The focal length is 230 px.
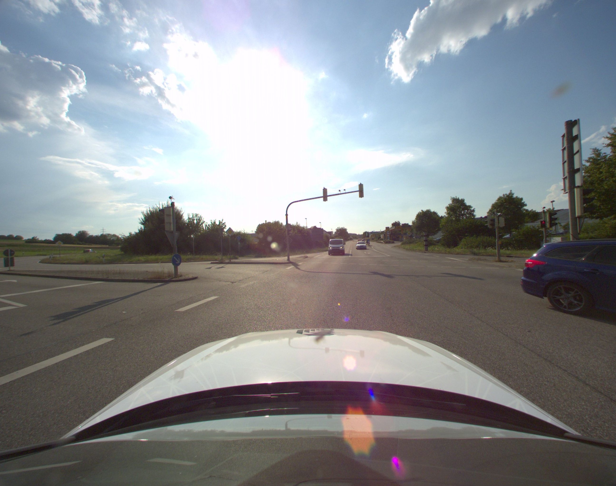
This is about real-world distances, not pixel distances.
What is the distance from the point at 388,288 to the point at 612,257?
15.1 feet

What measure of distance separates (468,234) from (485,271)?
71.0 feet

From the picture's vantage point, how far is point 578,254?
15.4ft

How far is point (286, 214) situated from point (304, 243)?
86.3ft

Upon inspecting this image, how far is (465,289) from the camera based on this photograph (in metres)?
7.00

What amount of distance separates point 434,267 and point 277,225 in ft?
99.6

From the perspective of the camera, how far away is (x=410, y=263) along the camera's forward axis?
15647mm

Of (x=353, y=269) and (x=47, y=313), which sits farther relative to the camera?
(x=353, y=269)

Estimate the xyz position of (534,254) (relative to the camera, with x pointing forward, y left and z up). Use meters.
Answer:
(5.34, -5.15, -0.31)

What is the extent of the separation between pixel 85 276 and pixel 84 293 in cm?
619

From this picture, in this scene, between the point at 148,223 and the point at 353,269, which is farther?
the point at 148,223

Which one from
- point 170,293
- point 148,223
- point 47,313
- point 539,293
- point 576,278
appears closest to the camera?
point 576,278

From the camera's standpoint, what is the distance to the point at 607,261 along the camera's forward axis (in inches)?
169

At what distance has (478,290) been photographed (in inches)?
269

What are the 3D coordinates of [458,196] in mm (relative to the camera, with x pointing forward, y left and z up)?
(46495, -29430, 8919)

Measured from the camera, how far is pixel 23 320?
5.20m

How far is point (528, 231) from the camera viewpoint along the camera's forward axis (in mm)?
25095

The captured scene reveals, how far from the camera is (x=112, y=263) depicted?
84.0ft

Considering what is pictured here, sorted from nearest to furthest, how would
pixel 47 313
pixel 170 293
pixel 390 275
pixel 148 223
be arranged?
pixel 47 313, pixel 170 293, pixel 390 275, pixel 148 223

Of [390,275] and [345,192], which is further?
[345,192]

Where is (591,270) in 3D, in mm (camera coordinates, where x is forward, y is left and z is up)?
(4319, -5229, -531)

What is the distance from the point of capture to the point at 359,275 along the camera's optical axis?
1045 centimetres

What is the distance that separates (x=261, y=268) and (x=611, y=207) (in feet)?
74.7
